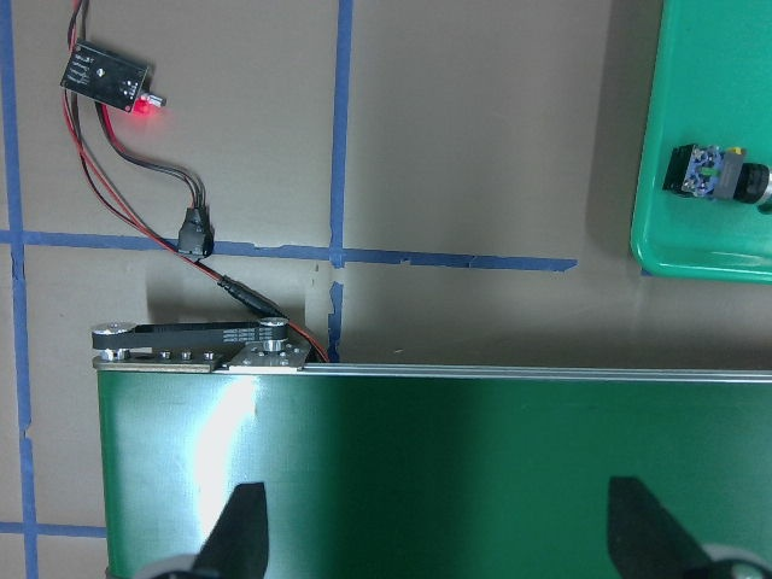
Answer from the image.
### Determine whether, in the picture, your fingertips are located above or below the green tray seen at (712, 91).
below

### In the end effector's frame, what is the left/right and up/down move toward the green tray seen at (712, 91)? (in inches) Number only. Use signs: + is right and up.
+8.9, +7.0

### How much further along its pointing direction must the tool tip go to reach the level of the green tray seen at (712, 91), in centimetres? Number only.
28.0

